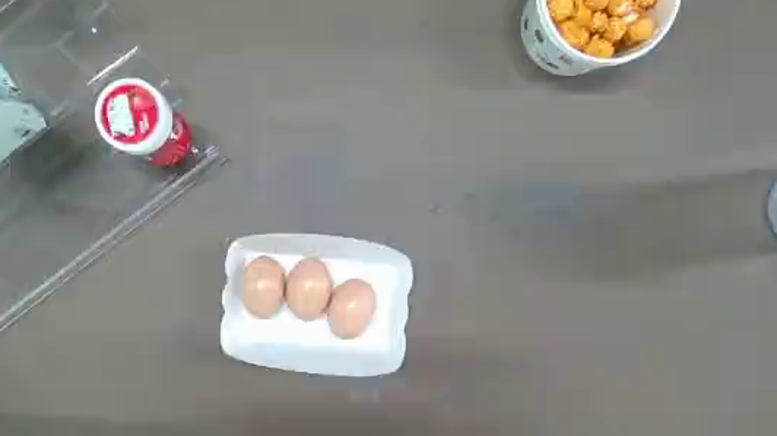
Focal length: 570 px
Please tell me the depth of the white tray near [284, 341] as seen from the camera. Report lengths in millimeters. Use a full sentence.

The camera sees the white tray near [284, 341] at a depth of 533mm.

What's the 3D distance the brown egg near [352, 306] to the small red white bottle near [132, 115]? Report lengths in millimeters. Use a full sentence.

The Euclidean distance from the brown egg near [352, 306] to the small red white bottle near [132, 115] measures 242mm.

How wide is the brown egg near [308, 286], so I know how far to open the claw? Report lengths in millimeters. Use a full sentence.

The brown egg near [308, 286] is approximately 40mm in width.

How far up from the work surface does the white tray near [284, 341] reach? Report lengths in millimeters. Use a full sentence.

The white tray near [284, 341] stands 33mm high.

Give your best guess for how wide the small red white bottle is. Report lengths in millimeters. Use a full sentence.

The width of the small red white bottle is 53mm.

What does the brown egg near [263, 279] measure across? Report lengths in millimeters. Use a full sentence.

In reality, the brown egg near [263, 279] is 38mm wide.

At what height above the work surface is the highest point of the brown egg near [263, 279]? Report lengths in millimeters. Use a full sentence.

The top of the brown egg near [263, 279] is 38mm above the work surface.

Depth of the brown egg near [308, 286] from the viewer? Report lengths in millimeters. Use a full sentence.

The distance between the lens and the brown egg near [308, 286] is 512mm.

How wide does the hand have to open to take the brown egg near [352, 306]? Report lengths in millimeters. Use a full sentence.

The estimated width of the brown egg near [352, 306] is 40mm.

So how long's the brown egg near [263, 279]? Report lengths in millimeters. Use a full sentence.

End to end, the brown egg near [263, 279] spans about 56mm.

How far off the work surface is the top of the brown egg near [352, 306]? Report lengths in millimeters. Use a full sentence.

The top of the brown egg near [352, 306] is 37mm above the work surface.

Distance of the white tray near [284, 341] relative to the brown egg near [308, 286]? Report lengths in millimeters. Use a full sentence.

The straight-line distance between the brown egg near [308, 286] and the white tray near [284, 341] is 60mm.

